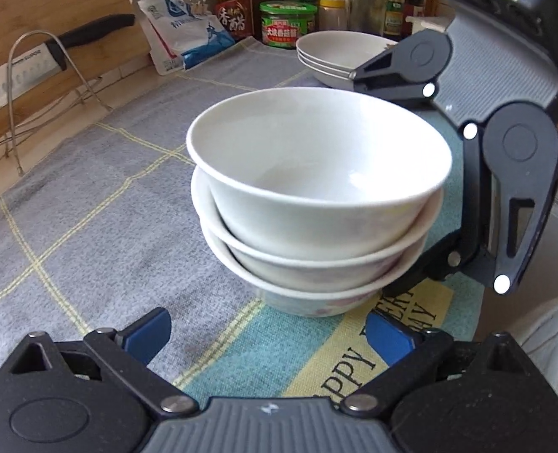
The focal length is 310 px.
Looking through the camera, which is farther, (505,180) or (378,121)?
(378,121)

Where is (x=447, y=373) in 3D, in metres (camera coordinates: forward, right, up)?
(0.090, 0.060, -0.051)

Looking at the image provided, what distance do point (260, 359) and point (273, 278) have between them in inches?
2.27

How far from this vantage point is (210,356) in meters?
0.148

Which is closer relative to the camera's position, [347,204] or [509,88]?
[347,204]

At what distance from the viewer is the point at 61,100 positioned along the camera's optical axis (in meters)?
0.359

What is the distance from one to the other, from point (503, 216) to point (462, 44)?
0.099 meters

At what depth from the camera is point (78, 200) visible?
0.758 ft

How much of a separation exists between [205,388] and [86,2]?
1.523ft

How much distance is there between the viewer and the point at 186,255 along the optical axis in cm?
19.1

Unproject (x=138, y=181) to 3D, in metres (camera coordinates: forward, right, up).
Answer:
(0.242, -0.117, 0.038)

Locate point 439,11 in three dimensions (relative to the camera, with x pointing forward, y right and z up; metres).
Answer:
(0.688, 0.488, 0.651)

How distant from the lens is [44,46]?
24.8 cm

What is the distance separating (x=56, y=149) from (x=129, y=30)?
0.196m

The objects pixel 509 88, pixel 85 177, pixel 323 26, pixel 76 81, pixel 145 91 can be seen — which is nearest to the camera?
pixel 509 88

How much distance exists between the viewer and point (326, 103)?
0.538ft

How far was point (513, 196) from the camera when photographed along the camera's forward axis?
0.106m

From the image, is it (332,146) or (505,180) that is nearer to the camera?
(505,180)

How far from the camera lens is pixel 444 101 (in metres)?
0.142

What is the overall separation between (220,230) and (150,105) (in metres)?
0.310

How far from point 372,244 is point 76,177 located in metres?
0.275

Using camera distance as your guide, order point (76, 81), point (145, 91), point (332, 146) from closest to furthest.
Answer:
point (332, 146), point (76, 81), point (145, 91)

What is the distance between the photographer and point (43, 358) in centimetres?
6.8
